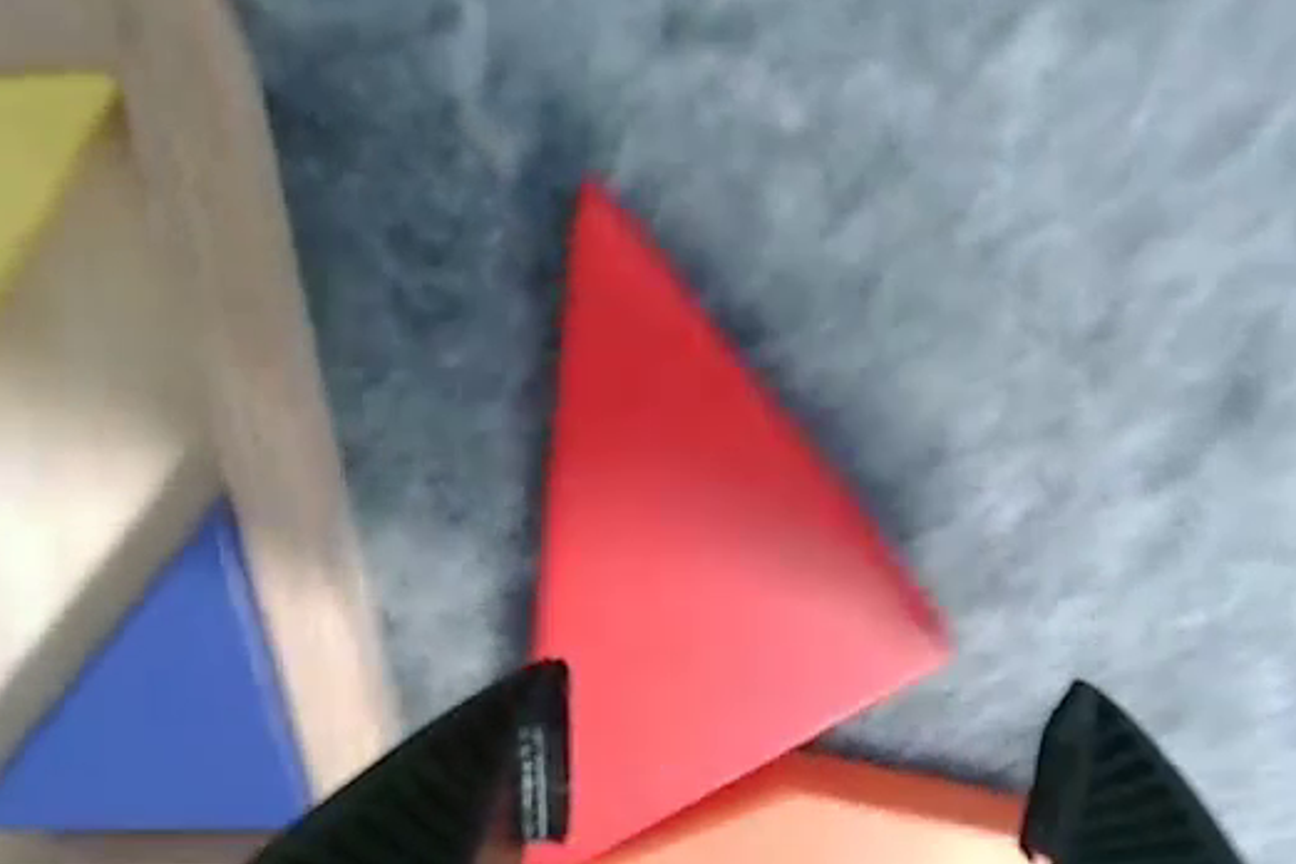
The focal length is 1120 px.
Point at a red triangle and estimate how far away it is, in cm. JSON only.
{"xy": [728, 609], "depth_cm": 12.9}
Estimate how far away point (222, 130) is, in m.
0.10
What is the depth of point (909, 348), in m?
0.12
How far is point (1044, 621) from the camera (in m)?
0.14
